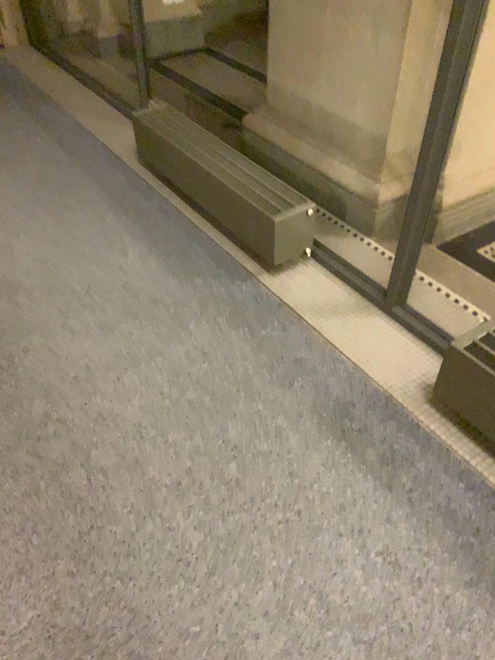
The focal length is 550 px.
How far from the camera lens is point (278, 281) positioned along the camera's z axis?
2143mm

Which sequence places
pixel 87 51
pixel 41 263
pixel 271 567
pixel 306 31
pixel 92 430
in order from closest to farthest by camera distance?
pixel 271 567 < pixel 92 430 < pixel 41 263 < pixel 306 31 < pixel 87 51

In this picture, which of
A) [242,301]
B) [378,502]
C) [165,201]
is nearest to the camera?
[378,502]

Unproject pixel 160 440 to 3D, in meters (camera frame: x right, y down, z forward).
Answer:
(-0.25, 0.35, 1.60)

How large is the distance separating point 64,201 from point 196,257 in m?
0.82

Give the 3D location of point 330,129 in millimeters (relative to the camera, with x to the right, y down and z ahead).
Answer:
(375, -870, 2447)

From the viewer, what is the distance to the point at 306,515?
143cm

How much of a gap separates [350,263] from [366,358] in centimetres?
53

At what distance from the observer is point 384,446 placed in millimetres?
1584

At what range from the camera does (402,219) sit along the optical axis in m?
1.79

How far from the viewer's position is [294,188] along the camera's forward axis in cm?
273

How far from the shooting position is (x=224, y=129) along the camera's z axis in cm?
335

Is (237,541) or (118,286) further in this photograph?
(118,286)

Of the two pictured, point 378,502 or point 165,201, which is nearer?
point 378,502

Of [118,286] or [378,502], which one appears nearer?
[378,502]

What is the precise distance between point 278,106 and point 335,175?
1.85ft

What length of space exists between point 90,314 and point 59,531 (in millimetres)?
846

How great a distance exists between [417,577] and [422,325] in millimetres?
807

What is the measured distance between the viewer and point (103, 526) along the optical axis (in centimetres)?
140

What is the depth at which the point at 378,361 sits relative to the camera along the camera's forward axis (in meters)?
1.85

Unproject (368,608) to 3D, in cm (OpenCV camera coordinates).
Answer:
(28, 66, 126)

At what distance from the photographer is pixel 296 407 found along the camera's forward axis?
1.70m

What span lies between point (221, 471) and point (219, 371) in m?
0.38
